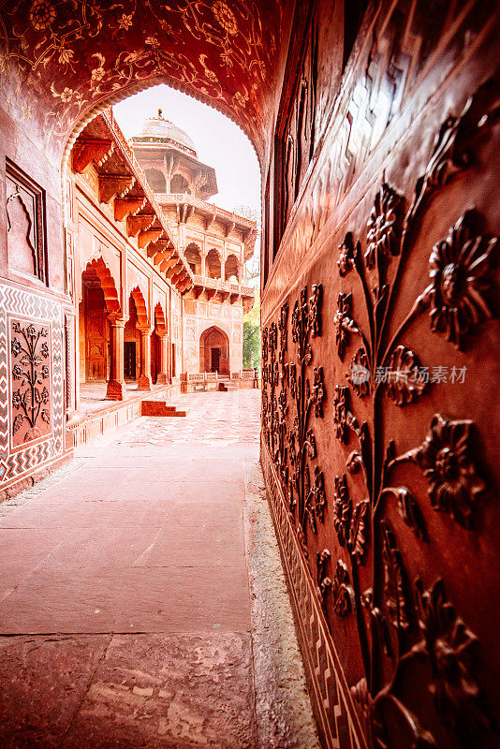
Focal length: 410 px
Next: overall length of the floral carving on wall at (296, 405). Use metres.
0.94 m.
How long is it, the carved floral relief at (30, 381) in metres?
0.83 m.
